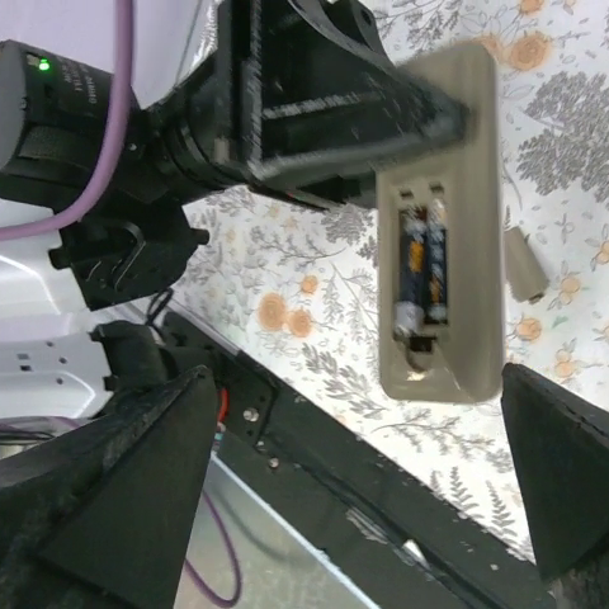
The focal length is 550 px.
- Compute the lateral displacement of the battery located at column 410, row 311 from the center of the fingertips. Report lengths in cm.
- right: 1.8 centimetres
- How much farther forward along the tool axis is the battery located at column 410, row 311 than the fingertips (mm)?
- 41 millimetres
